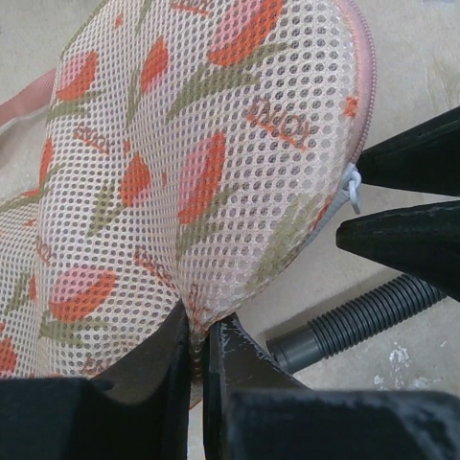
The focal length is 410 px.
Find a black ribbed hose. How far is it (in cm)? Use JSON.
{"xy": [393, 302], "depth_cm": 24.5}
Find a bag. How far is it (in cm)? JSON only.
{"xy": [206, 93], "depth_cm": 12.6}
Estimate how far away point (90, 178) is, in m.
0.17
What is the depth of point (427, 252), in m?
0.11
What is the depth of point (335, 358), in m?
0.26
